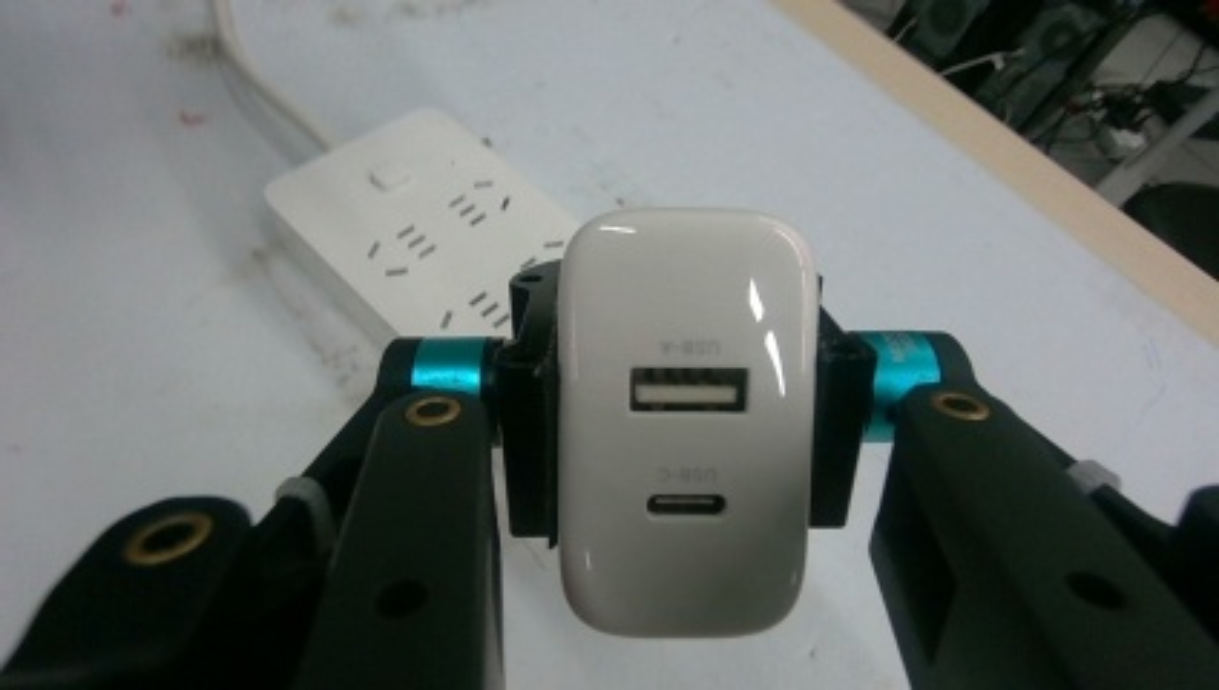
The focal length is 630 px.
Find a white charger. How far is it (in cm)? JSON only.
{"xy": [682, 418], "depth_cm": 7.8}
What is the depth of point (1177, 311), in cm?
33.3
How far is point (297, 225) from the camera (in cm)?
23.6
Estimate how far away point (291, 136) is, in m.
0.30
